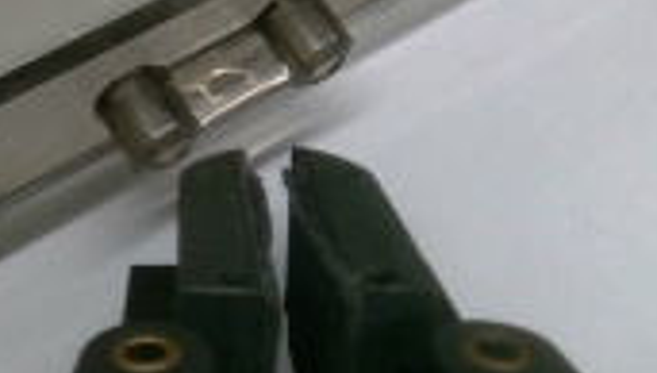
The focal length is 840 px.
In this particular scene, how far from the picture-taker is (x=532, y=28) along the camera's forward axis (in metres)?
0.145

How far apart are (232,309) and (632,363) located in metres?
0.072

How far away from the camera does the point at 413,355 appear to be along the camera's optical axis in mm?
76

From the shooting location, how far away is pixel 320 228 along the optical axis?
8.5cm

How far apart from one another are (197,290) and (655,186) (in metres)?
0.088

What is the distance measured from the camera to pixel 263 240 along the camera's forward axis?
0.273 feet

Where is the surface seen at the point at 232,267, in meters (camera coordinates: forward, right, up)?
(0.077, -0.009, -0.007)

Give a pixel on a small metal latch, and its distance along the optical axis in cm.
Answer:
[224,78], 11.1 cm

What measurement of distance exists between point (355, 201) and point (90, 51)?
0.116 ft

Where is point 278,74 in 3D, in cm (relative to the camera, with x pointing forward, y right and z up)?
(11.5, -0.7, 1.5)

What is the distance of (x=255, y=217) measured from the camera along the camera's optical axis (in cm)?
8.7

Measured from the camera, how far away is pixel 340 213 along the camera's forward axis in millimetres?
87

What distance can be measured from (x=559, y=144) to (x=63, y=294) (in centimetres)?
7.9

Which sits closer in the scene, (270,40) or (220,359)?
(220,359)

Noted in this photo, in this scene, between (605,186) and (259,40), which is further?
(605,186)

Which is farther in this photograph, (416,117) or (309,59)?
(416,117)

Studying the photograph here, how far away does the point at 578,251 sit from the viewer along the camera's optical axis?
13.0cm

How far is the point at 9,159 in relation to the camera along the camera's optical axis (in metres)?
0.105
